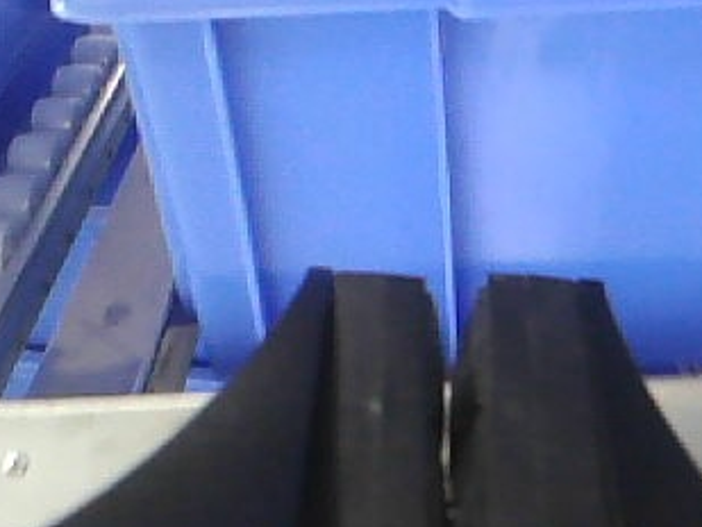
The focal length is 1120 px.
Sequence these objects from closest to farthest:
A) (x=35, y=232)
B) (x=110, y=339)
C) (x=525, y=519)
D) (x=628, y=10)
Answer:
(x=525, y=519)
(x=628, y=10)
(x=110, y=339)
(x=35, y=232)

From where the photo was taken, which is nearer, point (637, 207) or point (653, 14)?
point (653, 14)

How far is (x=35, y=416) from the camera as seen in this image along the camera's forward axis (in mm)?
362

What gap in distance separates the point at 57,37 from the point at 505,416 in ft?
2.093

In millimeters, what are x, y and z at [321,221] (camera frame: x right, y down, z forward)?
(-10, -15, 393)

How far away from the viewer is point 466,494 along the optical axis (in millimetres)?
91

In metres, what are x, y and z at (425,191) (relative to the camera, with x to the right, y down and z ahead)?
(0.025, -0.024, 0.382)

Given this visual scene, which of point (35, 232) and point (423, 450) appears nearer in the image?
point (423, 450)

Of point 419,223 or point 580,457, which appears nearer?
point 580,457

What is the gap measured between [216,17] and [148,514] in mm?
269

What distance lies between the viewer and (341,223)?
39.3cm

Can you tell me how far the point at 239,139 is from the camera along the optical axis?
0.375 meters

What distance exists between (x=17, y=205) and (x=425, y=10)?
0.286m

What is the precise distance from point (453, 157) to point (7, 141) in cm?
32.0

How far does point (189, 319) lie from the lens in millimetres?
429

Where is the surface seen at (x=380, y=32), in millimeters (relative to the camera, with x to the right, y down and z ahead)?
(9, -72, 344)

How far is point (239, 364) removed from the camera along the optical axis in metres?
0.430

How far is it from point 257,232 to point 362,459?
1.004 ft

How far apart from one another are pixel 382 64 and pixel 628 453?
0.886 ft

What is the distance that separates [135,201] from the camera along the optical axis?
0.496 m

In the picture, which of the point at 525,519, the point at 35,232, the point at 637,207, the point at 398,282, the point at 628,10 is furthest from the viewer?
the point at 35,232

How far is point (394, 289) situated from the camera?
0.118 metres

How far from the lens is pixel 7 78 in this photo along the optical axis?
63.8cm
